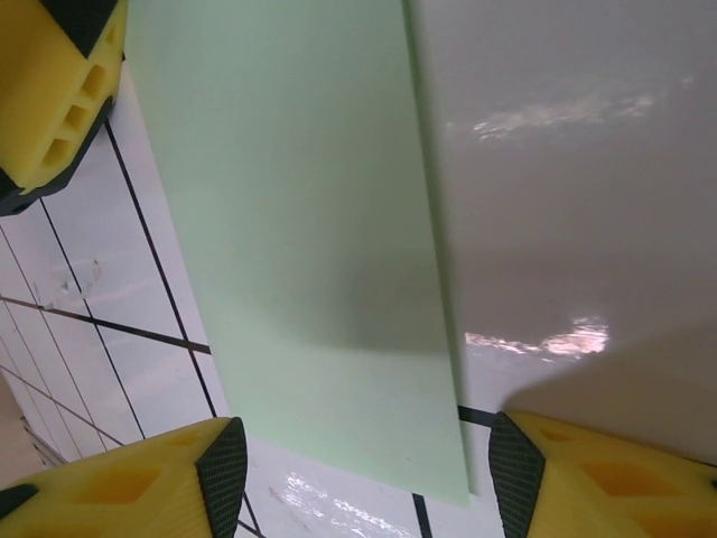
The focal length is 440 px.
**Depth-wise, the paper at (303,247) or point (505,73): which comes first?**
Point (505,73).

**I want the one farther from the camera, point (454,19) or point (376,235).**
Point (376,235).

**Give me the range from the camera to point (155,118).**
13.0 centimetres.

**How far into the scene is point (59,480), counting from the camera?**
6.6 centimetres.

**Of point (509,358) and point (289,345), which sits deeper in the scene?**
Point (289,345).

